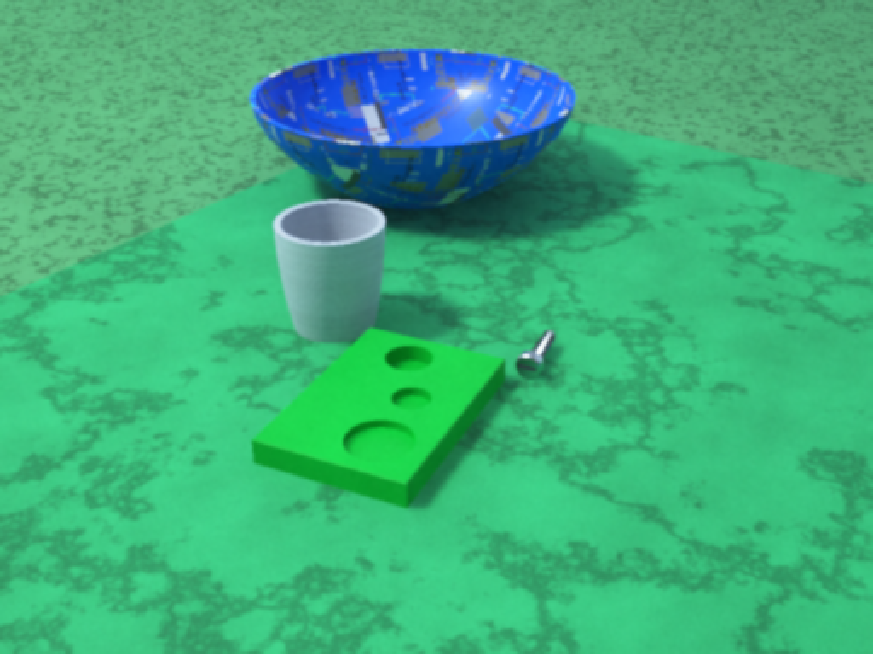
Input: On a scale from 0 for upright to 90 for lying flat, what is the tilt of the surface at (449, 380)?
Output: roughly 90 deg
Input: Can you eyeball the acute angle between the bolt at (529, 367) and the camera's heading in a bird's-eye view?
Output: roughly 23 deg
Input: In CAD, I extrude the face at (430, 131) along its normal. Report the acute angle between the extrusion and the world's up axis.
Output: roughly 37 deg
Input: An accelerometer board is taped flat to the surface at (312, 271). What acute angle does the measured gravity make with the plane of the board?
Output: roughly 4 deg
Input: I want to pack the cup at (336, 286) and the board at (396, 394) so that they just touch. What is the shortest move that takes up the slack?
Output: roughly 0.009 metres
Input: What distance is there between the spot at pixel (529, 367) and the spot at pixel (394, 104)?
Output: roughly 0.297 metres
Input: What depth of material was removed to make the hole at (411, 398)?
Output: roughly 0.004 metres
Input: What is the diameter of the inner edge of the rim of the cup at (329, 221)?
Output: roughly 0.042 metres
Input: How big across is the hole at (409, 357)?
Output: roughly 0.020 metres
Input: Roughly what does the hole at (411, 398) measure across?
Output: roughly 0.016 metres
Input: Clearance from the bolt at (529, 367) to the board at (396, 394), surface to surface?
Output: roughly 0.005 metres
